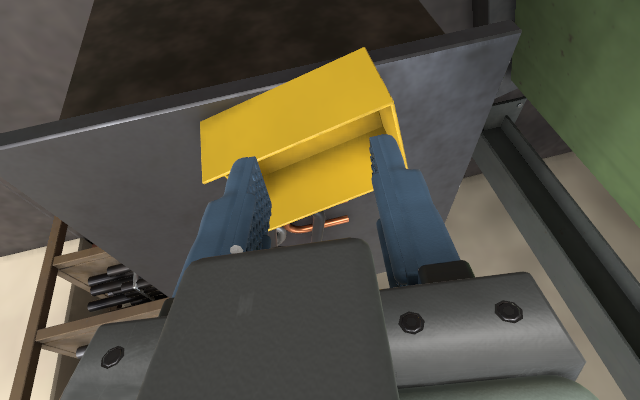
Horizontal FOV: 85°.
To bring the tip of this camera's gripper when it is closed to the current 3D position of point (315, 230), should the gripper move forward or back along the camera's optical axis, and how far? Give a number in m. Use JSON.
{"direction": "forward", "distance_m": 0.495}

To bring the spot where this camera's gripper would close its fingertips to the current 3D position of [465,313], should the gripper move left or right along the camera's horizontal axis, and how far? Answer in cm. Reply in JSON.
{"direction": "right", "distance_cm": 2.9}

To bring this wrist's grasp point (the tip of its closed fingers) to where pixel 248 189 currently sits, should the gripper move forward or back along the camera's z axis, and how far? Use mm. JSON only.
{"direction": "back", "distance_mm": 24}

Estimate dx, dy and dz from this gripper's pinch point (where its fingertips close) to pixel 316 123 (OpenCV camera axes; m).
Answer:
(-0.002, -0.068, 0.210)

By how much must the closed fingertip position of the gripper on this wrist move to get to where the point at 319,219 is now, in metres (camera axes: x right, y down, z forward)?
(0.000, 0.047, 0.461)

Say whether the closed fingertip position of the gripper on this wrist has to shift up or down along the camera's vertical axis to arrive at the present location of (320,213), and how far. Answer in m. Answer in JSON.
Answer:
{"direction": "down", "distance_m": 0.036}

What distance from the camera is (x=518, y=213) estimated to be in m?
1.506

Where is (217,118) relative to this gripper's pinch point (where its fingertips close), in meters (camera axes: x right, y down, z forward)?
(-0.124, -0.087, 0.270)

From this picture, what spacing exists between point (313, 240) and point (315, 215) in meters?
0.096

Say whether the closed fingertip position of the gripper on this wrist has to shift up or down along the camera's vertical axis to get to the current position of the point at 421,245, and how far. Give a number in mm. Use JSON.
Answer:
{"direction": "down", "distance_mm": 24}

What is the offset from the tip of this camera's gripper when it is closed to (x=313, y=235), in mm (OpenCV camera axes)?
(-11, 80, 514)

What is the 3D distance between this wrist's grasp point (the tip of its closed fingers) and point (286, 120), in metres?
0.242

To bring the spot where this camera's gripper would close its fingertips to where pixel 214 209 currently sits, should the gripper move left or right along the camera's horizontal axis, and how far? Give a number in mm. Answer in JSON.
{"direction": "left", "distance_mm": 36}

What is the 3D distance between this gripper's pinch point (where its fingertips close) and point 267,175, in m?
0.392

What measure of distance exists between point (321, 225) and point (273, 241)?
3.65 inches

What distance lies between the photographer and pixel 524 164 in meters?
1.621

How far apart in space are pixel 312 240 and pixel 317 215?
0.099m

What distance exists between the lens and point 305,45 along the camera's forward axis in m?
0.547

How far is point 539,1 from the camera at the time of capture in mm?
972

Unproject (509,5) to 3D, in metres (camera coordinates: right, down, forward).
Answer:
(0.604, -0.620, 1.115)
